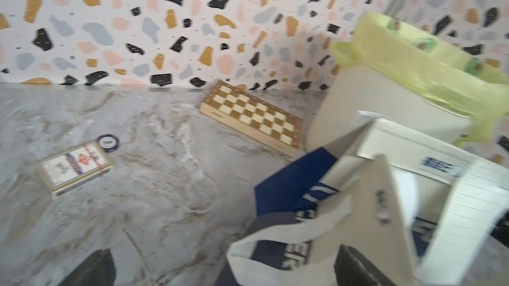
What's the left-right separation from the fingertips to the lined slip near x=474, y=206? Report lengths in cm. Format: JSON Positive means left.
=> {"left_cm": -24.0}
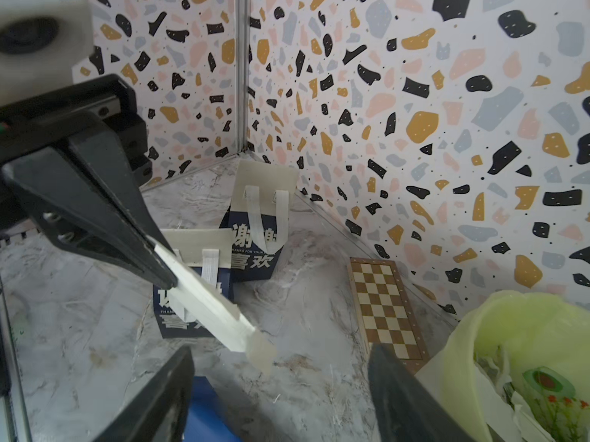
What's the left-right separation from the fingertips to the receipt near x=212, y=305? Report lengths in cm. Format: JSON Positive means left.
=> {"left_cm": 3.4}
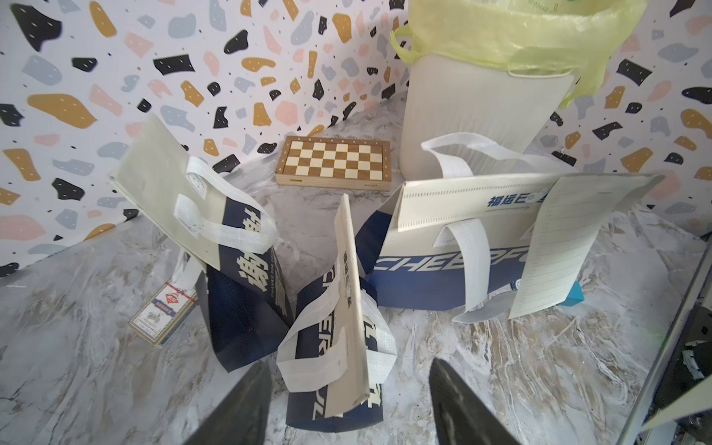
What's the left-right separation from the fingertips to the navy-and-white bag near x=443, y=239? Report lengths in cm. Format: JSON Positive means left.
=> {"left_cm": -7.4}
